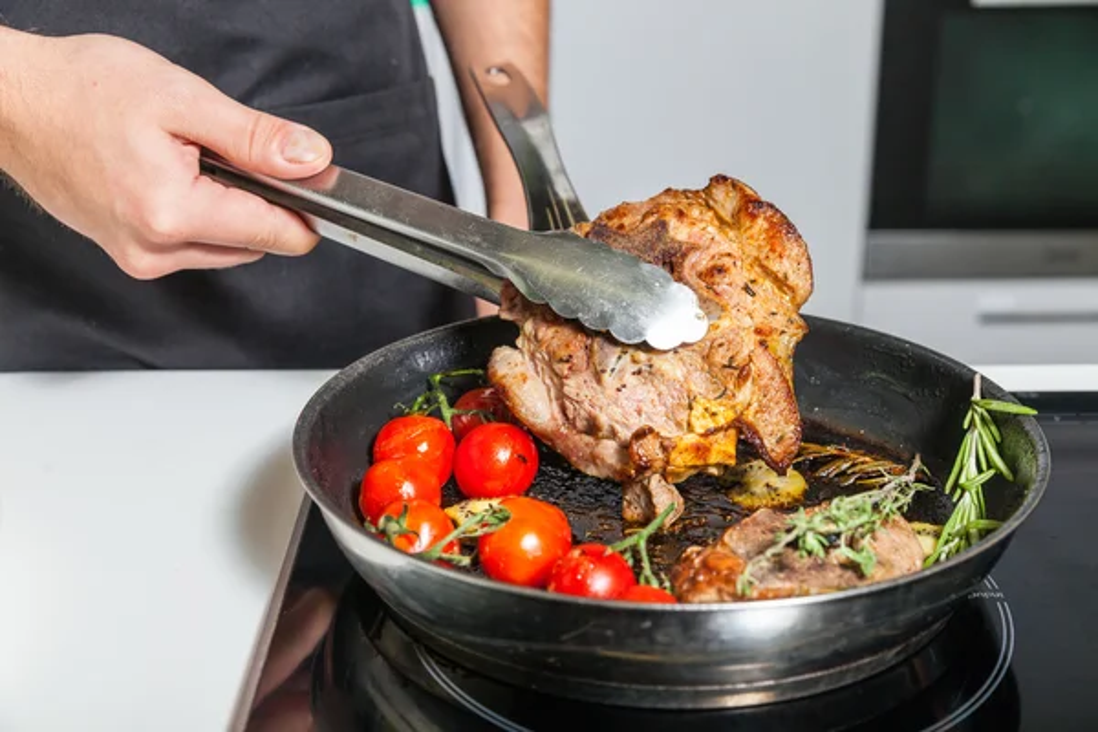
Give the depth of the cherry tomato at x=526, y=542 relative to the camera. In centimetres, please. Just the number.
67.0

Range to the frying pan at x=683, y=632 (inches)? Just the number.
23.2

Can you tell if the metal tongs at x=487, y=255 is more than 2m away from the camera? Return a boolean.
false

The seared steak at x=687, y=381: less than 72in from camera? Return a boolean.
true

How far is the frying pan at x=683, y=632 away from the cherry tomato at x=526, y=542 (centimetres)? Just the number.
9.8

